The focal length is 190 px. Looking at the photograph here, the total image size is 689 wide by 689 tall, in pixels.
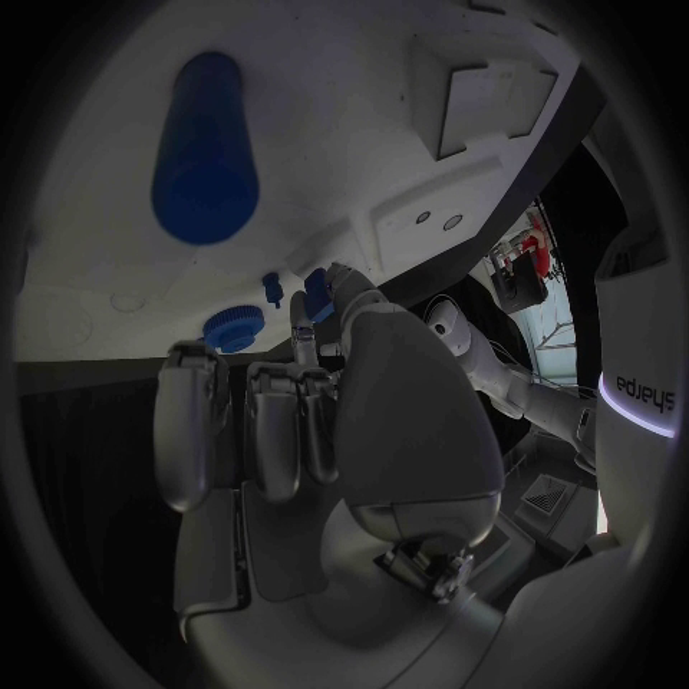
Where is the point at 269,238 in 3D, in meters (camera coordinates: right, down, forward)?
(-0.044, -0.052, 0.107)

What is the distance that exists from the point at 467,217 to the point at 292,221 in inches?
7.14

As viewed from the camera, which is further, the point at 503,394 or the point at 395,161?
the point at 503,394

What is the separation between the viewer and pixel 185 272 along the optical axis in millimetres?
91

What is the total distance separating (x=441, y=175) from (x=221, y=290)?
0.568 ft

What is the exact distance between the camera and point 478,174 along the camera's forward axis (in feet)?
0.331

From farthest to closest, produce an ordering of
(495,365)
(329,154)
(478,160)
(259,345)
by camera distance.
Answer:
(495,365)
(259,345)
(478,160)
(329,154)

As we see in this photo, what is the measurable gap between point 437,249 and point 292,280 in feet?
0.617

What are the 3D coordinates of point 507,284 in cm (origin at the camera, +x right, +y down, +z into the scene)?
(135.5, -38.6, 117.9)

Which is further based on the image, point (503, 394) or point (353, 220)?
point (503, 394)

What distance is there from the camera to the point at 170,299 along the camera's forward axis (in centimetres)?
10.0

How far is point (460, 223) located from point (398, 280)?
0.147 meters

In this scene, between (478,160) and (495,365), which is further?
(495,365)

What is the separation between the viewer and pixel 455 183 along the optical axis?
0.106 meters

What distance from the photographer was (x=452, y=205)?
13.2cm

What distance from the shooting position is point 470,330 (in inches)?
13.60

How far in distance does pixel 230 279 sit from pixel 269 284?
0.031m

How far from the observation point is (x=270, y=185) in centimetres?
7.6

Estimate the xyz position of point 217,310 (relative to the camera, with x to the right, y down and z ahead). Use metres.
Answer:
(-0.107, -0.023, 0.147)

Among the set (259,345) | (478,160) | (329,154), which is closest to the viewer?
(329,154)

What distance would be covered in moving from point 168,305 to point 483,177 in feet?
0.811

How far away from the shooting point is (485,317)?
1092mm

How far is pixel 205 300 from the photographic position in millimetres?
126
